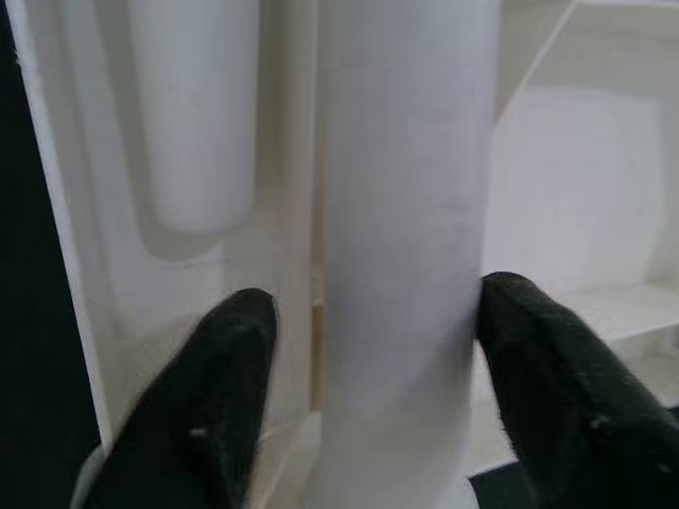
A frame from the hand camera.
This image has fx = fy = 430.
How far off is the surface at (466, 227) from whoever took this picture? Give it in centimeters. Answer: 8.6 centimeters
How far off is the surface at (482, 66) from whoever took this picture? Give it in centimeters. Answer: 8.2 centimeters
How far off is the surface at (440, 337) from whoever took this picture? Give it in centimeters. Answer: 8.9 centimeters
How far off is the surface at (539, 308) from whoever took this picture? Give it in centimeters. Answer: 8.0 centimeters
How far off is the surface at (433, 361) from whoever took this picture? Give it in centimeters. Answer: 9.1 centimeters
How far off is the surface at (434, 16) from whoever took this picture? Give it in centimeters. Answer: 7.4 centimeters
